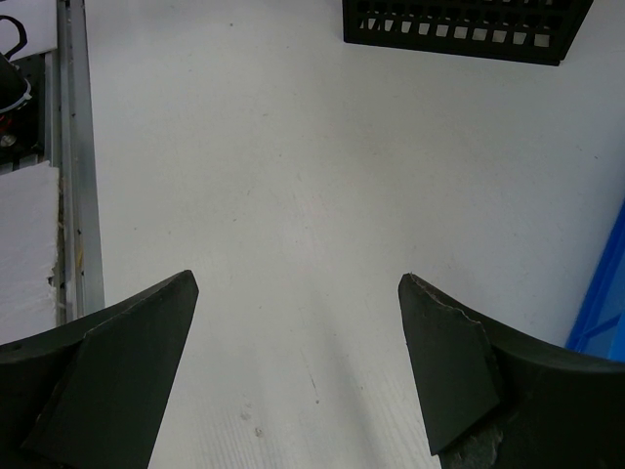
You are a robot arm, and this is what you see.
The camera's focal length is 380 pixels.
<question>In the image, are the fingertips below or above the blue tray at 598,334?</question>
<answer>The fingertips appear above the blue tray at 598,334 in the image.</answer>
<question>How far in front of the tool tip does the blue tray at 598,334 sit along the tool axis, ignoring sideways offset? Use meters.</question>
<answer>Roughly 0.030 m.</answer>
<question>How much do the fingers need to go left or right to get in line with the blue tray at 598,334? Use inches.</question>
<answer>That's 7.7 in right.</answer>
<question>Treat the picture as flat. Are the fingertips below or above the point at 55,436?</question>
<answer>In the picture, the fingertips are above the point at 55,436.</answer>
